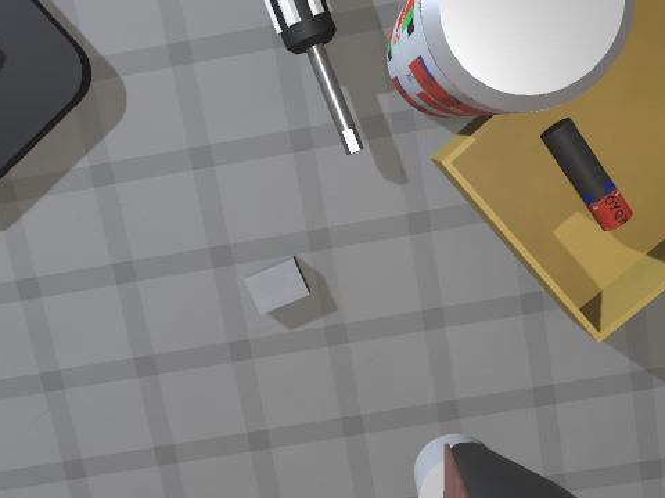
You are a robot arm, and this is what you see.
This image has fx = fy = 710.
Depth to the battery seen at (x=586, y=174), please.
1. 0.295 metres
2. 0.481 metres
1.
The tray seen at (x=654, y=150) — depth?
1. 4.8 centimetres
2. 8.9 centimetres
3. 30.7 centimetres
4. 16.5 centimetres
3.
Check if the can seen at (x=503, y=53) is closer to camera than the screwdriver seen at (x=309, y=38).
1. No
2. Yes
2.
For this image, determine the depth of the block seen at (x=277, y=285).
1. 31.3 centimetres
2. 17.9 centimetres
1.
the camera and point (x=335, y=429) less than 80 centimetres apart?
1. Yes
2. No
1.
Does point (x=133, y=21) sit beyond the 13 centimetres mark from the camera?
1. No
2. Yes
2.
